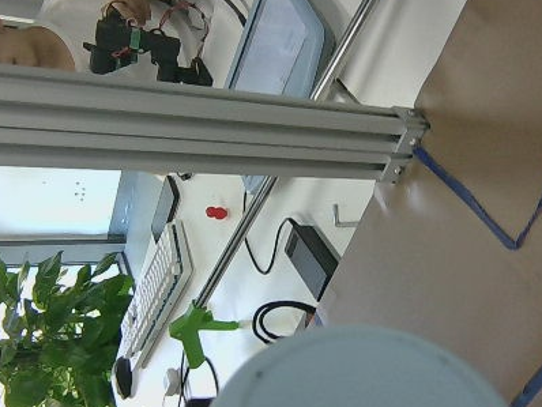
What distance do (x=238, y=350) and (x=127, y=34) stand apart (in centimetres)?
58.1

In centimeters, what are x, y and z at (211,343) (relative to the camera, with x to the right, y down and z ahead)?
(-10.6, 25.3, 115.0)

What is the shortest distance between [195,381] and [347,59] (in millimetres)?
707

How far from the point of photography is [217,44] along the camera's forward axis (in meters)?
1.139

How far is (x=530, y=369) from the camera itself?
45.9 cm

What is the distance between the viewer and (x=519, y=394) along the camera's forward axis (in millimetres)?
467

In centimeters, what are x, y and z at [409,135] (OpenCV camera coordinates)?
(12.0, -5.9, 54.3)

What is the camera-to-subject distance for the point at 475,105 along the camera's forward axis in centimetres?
50.6

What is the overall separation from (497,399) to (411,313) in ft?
1.527

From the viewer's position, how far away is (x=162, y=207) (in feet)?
4.556

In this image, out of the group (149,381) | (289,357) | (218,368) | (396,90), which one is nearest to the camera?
(289,357)

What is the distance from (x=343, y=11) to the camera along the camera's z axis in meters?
0.799

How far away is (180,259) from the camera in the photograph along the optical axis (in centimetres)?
124.0

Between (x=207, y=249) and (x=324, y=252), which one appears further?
(x=207, y=249)

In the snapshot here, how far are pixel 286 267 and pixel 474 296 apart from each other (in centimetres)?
42.8

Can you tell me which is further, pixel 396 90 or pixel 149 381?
pixel 149 381

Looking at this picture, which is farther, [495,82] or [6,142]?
[495,82]

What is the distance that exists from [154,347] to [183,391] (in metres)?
0.195

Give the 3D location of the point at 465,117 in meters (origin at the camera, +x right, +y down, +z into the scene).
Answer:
(0.160, -0.071, 0.516)

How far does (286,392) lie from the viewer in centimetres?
12.4

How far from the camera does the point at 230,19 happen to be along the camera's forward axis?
3.580 feet

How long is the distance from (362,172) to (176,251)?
0.759 m

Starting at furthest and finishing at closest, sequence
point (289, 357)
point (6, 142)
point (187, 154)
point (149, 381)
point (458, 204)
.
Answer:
1. point (149, 381)
2. point (458, 204)
3. point (187, 154)
4. point (6, 142)
5. point (289, 357)
